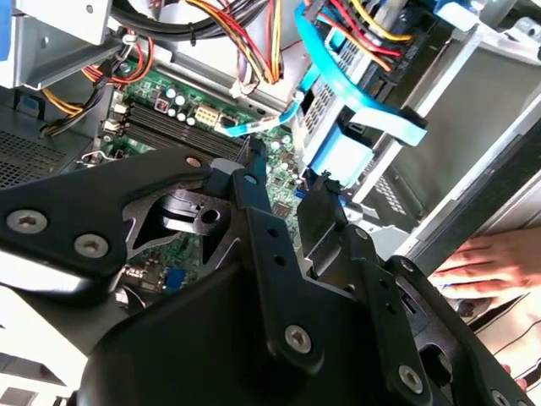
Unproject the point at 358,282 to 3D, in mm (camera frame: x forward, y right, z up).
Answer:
(94, 25, -23)

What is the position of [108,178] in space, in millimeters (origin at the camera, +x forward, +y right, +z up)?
(83, -40, 6)

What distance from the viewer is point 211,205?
10.7 cm

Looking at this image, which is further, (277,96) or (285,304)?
(277,96)

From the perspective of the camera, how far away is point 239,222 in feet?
0.31

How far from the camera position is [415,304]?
0.11 meters

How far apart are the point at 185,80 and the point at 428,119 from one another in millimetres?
214

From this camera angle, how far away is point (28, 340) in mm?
63

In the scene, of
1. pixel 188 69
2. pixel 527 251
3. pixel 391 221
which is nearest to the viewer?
pixel 391 221

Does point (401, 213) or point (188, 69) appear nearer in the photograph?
point (401, 213)

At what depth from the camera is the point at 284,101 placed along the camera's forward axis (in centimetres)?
32.2

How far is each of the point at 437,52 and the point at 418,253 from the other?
0.11 m

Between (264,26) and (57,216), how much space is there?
0.23 m

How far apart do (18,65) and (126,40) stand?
0.357ft

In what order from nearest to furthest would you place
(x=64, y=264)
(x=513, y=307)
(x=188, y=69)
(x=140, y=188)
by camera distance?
(x=64, y=264) < (x=140, y=188) < (x=188, y=69) < (x=513, y=307)

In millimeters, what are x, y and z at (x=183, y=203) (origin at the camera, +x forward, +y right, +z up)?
(104, -26, -1)

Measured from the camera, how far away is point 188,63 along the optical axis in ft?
0.99

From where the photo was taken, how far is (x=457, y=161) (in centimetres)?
22.7

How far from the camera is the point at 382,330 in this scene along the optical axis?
7.6 cm

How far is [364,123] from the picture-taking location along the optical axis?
0.14 meters

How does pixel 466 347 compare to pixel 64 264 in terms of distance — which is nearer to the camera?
pixel 64 264

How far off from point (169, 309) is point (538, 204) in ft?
1.57

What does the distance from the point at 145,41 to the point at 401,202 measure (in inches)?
9.77
